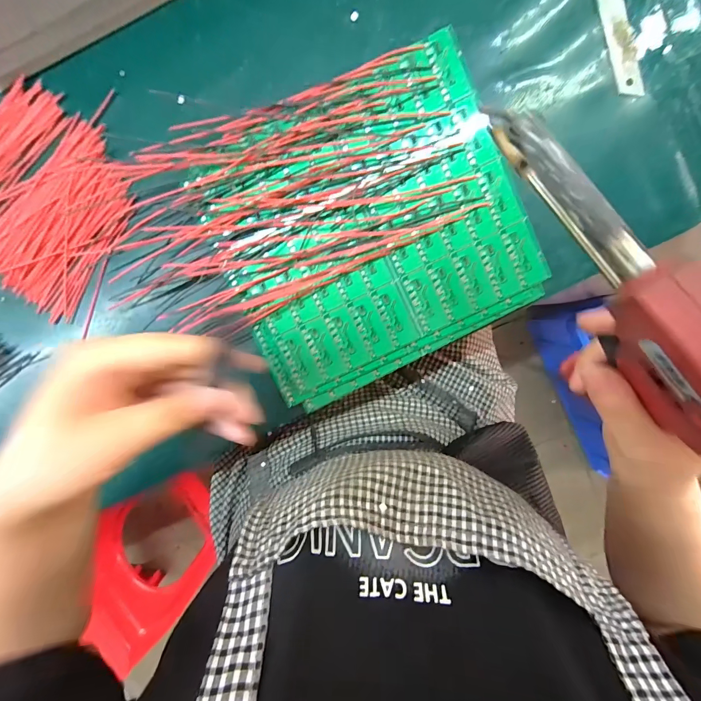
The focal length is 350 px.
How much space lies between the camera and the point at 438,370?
406 mm

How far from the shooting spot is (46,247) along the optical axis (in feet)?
0.912

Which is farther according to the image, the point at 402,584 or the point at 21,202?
the point at 21,202

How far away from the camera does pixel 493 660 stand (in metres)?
0.168

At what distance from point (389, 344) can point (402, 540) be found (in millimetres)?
133

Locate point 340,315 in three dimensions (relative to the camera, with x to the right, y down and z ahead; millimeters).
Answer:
(-7, -27, 270)

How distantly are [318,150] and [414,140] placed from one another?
0.071m

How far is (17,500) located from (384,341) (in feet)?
0.741

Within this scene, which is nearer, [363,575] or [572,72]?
[363,575]

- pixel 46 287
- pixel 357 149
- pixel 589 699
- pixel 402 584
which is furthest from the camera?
pixel 46 287

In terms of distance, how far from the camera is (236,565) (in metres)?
0.204

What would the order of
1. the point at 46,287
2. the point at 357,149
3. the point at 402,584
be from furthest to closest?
the point at 46,287
the point at 357,149
the point at 402,584

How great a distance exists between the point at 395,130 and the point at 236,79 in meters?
0.133

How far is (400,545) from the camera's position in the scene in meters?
0.216

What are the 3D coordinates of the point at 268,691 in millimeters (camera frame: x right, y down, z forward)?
(-37, 152, 157)

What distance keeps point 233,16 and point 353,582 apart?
1.323 ft

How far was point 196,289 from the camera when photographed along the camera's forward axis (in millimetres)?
269

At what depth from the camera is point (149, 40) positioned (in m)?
0.270

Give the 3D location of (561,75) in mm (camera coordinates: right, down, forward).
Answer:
(160, -209, 268)

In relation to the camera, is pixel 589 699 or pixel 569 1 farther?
pixel 569 1

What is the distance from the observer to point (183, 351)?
0.166 metres

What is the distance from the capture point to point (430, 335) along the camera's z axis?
0.902 feet

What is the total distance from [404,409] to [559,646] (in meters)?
0.236
